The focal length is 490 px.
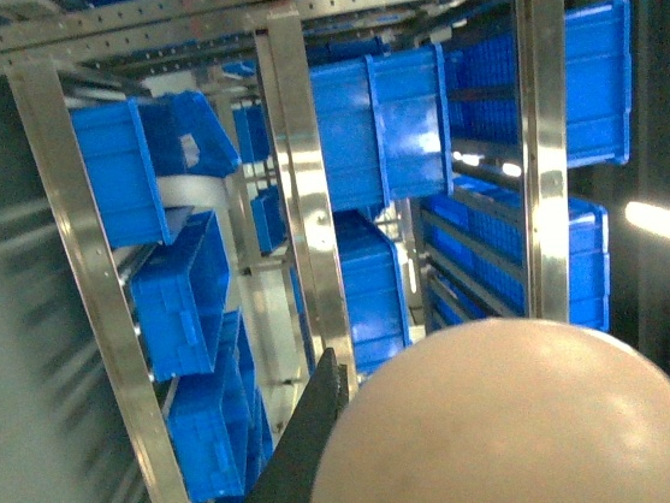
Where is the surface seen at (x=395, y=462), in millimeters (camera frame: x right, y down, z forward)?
(8, 30, 68)

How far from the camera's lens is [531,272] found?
1.37 metres

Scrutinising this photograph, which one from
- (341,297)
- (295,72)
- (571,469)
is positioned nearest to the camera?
(571,469)

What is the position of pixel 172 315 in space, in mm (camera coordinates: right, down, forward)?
(-438, 174, 1296)

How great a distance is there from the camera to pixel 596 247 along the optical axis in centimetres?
155.4

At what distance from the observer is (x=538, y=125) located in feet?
3.86

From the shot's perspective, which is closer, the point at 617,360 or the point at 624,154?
the point at 617,360

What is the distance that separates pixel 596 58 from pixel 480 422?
144.4 centimetres

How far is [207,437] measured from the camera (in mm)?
1407

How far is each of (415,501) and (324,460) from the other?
16 millimetres

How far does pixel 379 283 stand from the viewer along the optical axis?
149.0 cm

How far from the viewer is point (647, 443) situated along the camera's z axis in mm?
63

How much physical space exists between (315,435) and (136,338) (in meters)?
1.26

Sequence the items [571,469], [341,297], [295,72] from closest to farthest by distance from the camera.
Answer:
[571,469] → [295,72] → [341,297]

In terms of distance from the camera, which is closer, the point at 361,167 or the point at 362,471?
the point at 362,471

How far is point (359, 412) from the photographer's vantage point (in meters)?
0.08

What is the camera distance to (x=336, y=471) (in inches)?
2.84

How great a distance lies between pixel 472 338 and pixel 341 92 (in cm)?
114.3

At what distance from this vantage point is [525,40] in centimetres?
110.5

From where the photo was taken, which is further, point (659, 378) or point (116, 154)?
point (116, 154)

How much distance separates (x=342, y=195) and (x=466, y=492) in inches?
46.20

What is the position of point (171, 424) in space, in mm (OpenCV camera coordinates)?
(-462, 488, 1351)
